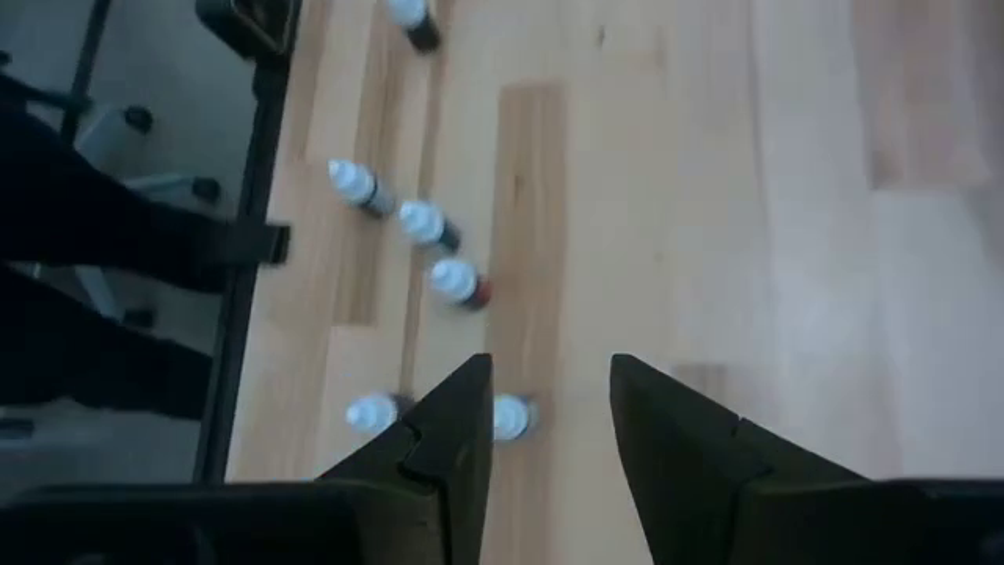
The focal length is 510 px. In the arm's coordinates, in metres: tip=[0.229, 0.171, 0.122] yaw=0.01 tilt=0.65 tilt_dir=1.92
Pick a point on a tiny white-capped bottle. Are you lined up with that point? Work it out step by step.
Tiny white-capped bottle: pixel (361, 189)
Going straight down, the gripper lands at: (597, 394)
Offset right in the image ≈ -0.110 m
Offset up in the image ≈ 0.099 m
Image right, in the arm's axes = (cos(yaw), sin(yaw)) = (cos(0.01), sin(0.01)) = (1.000, 0.010)
Image up, in the arm's axes = (-sin(yaw), cos(yaw)) = (-0.010, 1.000)
Move = offset right × image right + offset up × image up = -0.110 × (1.000, 0.010) + 0.099 × (-0.010, 1.000) = (-0.111, 0.098) m
Goal = tip + move = (0.229, 0.171) + (-0.111, 0.098) = (0.118, 0.269) m
Distance to move = √((-0.111)² + 0.098²) = 0.148 m
Lined up (within 0.02 m)? 0.148 ≥ 0.02, so no
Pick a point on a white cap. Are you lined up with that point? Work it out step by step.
White cap: pixel (451, 275)
Going straight down, the gripper lands at: (597, 394)
Offset right in the image ≈ -0.058 m
Offset up in the image ≈ 0.050 m
Image right, in the arm's axes = (cos(yaw), sin(yaw)) = (cos(0.01), sin(0.01)) = (1.000, 0.010)
Image up, in the arm's axes = (-sin(yaw), cos(yaw)) = (-0.010, 1.000)
Move = offset right × image right + offset up × image up = -0.058 × (1.000, 0.010) + 0.050 × (-0.010, 1.000) = (-0.059, 0.049) m
Goal = tip + move = (0.229, 0.171) + (-0.059, 0.049) = (0.170, 0.220) m
Distance to move = √((-0.059)² + 0.049²) = 0.077 m
Lined up (within 0.02 m)? 0.077 ≥ 0.02, so no
